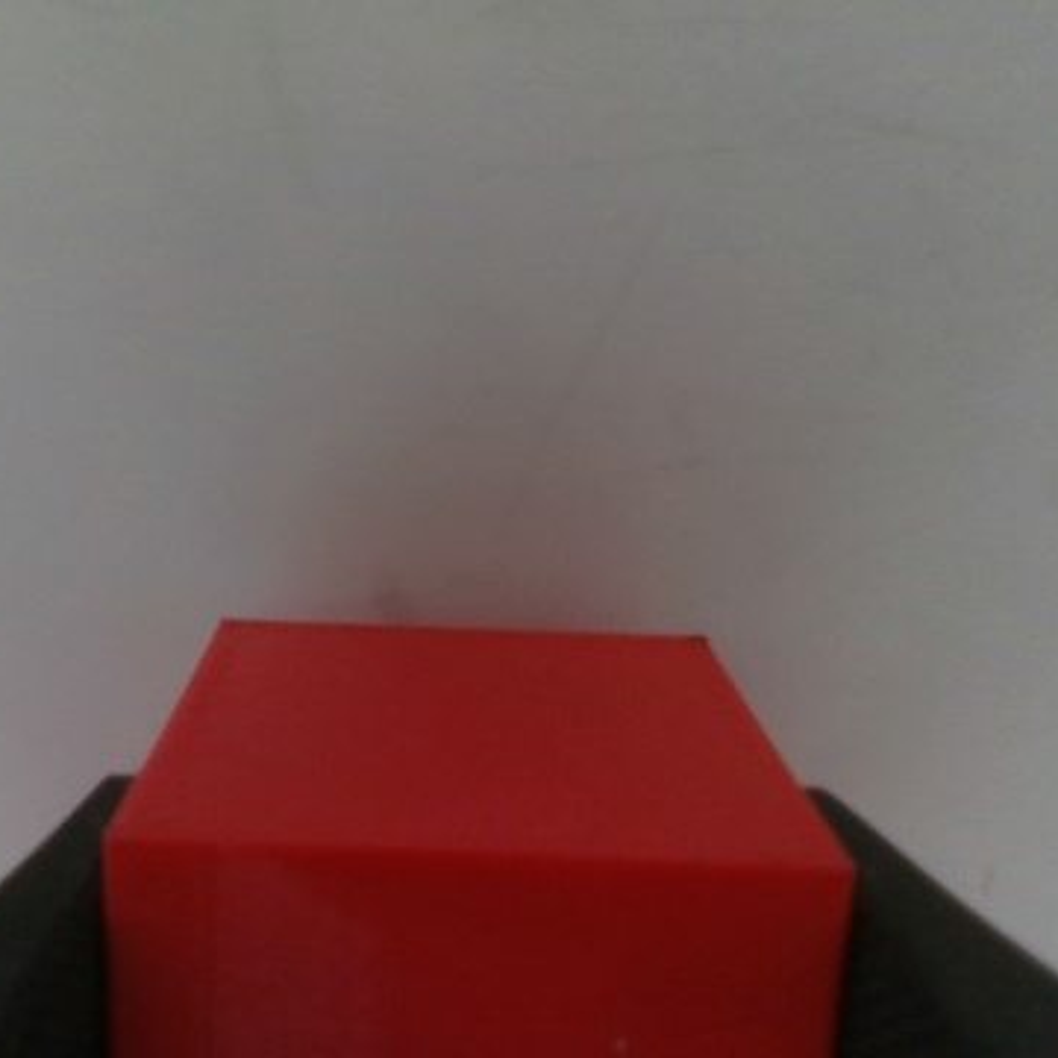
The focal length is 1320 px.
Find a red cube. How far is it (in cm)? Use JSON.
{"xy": [471, 850], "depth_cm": 9.4}
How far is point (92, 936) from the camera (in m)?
0.094
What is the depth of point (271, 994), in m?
0.097
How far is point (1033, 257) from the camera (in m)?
0.146
